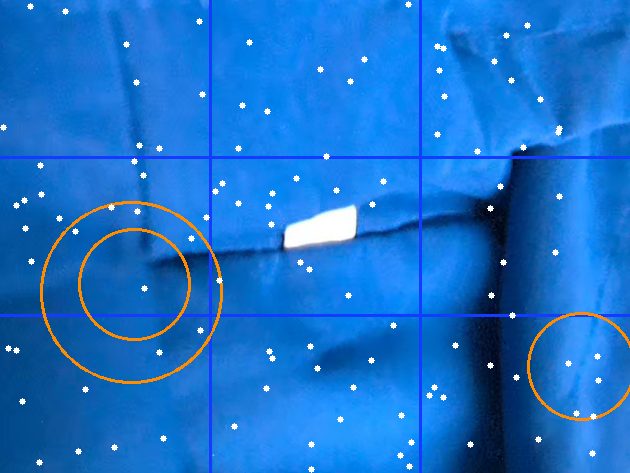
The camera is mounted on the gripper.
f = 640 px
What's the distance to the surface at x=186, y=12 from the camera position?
About 67 mm.
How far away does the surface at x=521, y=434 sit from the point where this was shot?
The depth is 123 mm.
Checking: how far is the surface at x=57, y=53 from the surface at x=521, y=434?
103 mm or so.
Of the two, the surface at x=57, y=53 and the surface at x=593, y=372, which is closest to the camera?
Going with the surface at x=57, y=53.
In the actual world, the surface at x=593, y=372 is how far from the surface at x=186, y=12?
Roughly 102 mm.
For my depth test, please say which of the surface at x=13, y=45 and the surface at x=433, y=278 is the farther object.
That's the surface at x=433, y=278.
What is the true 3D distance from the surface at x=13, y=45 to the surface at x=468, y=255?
About 85 mm.
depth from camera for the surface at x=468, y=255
Approximately 118 mm.
